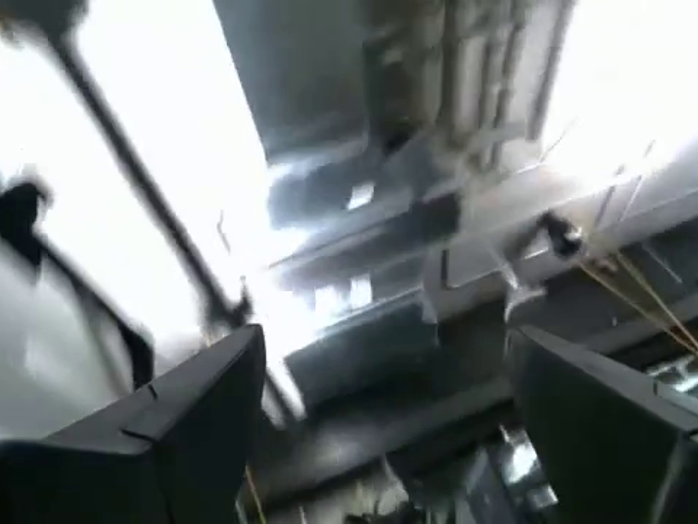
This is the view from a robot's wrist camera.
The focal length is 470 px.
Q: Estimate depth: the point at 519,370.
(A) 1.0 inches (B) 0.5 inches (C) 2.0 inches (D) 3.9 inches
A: (D)
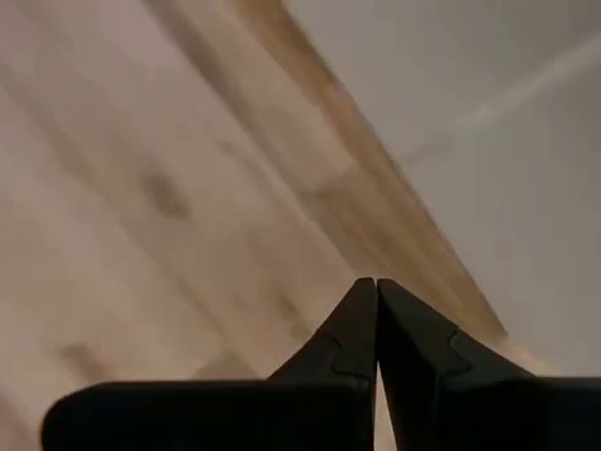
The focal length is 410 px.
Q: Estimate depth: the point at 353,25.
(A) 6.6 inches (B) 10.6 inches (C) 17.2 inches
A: (B)
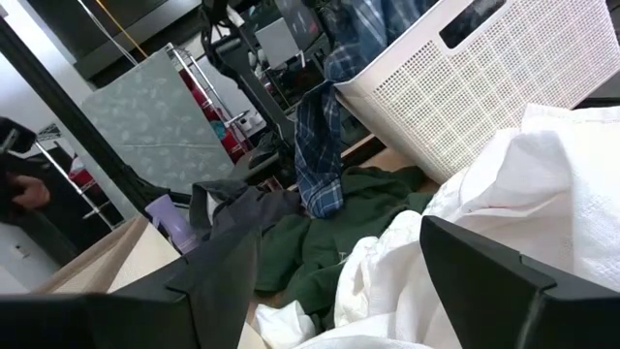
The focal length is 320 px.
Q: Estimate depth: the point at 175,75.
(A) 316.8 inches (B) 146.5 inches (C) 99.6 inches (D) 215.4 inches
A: (C)
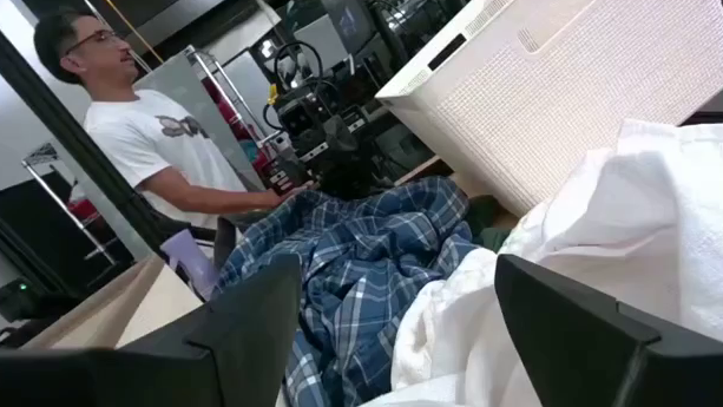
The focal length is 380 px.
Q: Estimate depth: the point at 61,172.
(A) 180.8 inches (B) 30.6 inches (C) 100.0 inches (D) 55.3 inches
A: (C)
